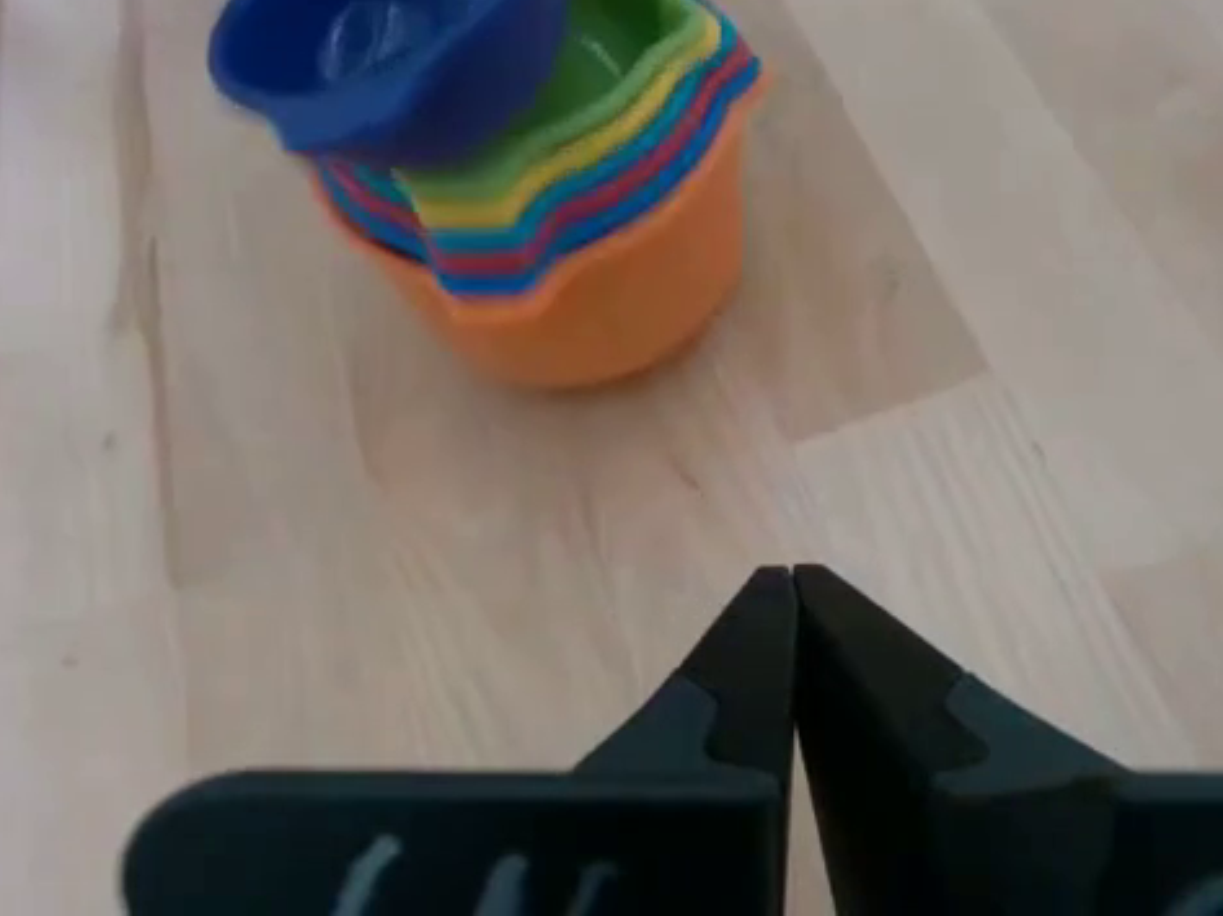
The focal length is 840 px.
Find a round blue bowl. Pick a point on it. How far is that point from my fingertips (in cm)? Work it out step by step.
Where the fingertips would meet: pixel (785, 594), depth: about 10.9 cm
Round blue bowl: pixel (409, 112), depth: about 11.9 cm
Forward = object depth - fingertip depth = 11.9 - 10.9 = 1.0 cm
Right of the fingertips: about -5.2 cm
Down from the fingertips: about -6.7 cm
Distance = sqrt(forward^2 + right^2 + down^2) = sqrt(1.0^2 + (-5.2)^2 + (-6.7)^2) = 8.5 cm
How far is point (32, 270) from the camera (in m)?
0.23
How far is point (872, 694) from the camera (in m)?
0.07
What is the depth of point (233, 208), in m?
0.23
